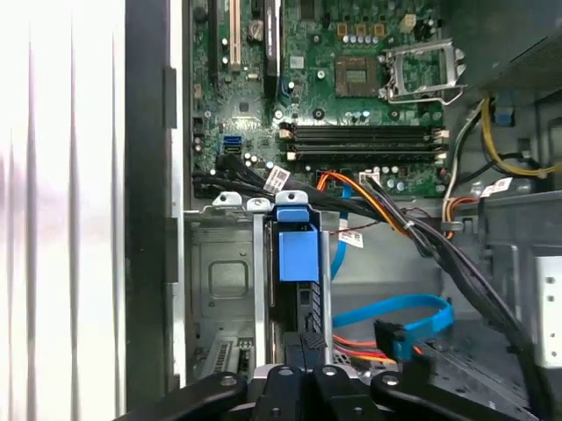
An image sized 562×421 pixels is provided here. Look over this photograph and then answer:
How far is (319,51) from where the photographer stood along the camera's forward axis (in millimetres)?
337

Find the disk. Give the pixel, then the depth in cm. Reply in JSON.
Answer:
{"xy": [296, 254], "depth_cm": 18.4}

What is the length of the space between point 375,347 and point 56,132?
1.129 feet

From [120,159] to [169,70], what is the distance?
193mm

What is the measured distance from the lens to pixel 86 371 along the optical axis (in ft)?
1.067

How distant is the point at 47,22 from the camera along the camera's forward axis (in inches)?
13.40

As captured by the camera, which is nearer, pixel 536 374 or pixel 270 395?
pixel 270 395

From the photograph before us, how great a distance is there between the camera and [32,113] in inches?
13.17

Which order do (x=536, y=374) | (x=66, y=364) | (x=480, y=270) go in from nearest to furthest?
(x=536, y=374), (x=480, y=270), (x=66, y=364)

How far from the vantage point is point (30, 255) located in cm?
32.7

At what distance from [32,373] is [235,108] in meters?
0.313

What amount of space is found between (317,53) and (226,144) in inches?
5.00

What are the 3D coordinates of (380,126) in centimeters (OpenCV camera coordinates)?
(9.6, -8.5, 33.0)

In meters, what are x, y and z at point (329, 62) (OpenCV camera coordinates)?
(0.049, -0.149, 0.337)

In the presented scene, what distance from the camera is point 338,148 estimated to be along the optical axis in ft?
1.066

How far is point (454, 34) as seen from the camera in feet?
1.098

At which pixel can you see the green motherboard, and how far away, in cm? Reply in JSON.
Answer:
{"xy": [351, 79], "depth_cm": 33.7}

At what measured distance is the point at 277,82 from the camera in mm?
275

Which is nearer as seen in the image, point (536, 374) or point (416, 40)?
point (536, 374)

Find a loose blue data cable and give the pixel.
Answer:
(398, 302)
